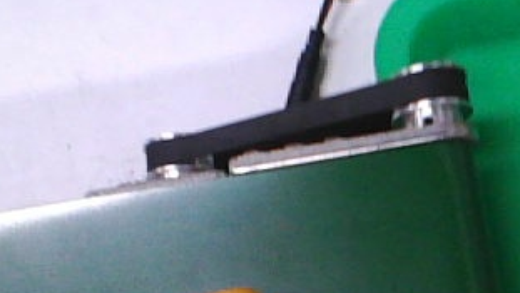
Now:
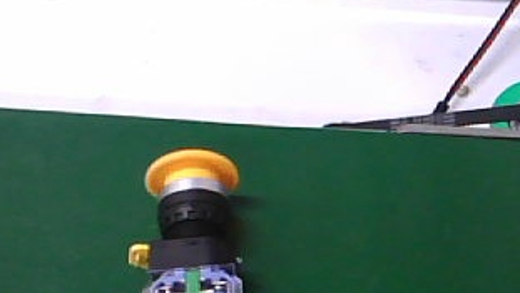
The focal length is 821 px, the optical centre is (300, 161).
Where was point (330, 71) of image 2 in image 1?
[163, 0]
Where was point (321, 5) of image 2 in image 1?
out of view
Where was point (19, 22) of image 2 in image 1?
out of view
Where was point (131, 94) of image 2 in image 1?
out of view
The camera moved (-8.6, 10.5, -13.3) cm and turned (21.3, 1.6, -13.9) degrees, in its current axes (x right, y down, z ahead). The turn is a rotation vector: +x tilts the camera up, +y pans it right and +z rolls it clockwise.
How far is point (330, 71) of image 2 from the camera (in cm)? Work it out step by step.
In image 1: (163, 0)
Lens distortion: small
Without the rotation = (163, 0) rotated by (-21.3, -1.6, 13.9) degrees = (146, 275)
Shift in y = 275 - 71 = 204 px
Pixels from centre = 275 - 161 = 114 px
Depth = (focal length · move down - pixels from centre · move ahead) / shift = (821 · 10.5 - 114 · (-13.3)) / 204 = (8620.5 - (-1516.2)) / 204 = 10136.7 / 204 = 49.7 cm
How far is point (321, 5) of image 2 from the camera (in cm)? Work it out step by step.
In image 1: out of view, so can't triangulate
Depth by eye ≈ 53.1 cm
